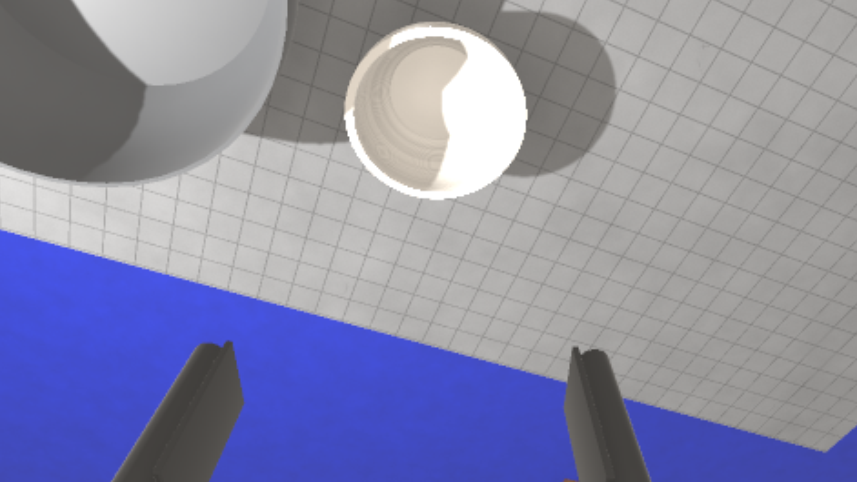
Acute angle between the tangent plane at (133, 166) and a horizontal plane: 87°
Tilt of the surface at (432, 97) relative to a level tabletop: 0°
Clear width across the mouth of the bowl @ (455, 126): 0.089 m
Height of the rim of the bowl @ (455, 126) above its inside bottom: 0.041 m
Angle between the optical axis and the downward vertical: 34°
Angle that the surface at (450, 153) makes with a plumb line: 34°
